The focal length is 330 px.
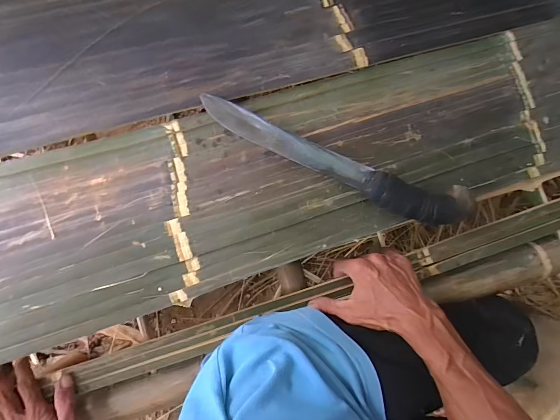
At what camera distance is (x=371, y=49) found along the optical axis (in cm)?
44.9

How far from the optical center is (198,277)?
0.394 meters

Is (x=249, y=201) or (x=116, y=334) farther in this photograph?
(x=116, y=334)

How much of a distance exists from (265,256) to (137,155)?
0.204 m

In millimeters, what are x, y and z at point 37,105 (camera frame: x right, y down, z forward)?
(-294, -126, 393)

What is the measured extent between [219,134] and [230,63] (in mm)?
93

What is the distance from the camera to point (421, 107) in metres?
0.464

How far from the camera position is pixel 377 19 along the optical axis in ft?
1.507

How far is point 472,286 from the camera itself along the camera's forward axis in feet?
1.577

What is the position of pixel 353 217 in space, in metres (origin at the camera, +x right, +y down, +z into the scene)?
(0.096, 0.010, 0.429)

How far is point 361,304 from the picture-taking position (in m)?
0.406

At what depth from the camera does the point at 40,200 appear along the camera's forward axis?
38.4 centimetres

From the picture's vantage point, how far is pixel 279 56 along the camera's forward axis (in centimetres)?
43.5

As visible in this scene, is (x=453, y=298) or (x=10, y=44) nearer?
(x=10, y=44)

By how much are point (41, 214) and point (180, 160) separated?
0.559 feet

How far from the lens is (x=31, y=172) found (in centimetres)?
38.9

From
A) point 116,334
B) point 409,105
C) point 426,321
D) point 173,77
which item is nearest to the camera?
point 426,321

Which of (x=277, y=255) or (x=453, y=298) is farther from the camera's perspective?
(x=453, y=298)

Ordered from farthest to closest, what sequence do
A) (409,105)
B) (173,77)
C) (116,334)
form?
(116,334) → (409,105) → (173,77)

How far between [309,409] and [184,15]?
49.8 cm

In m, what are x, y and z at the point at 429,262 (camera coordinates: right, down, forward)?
(0.215, 0.076, 0.471)

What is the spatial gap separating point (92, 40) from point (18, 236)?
0.255 metres

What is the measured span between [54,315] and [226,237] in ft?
0.683
